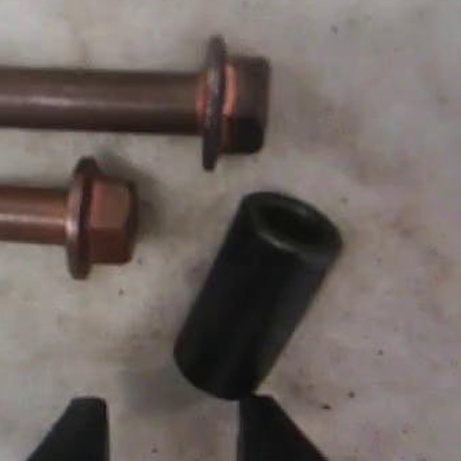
<question>Let's figure out how wide the black sleeve is. Measure in centimetres. Answer in a sentence.</question>
<answer>It measures about 1.9 cm.</answer>
<question>Along its longest axis, how long is the black sleeve? Measure in centimetres. Tell me briefly.</question>
<answer>Best guess, 4.0 cm.</answer>
<question>Estimate how far from the lens the black sleeve is. Measure in centimetres. Tell me briefly.</question>
<answer>11.9 cm from the camera.</answer>
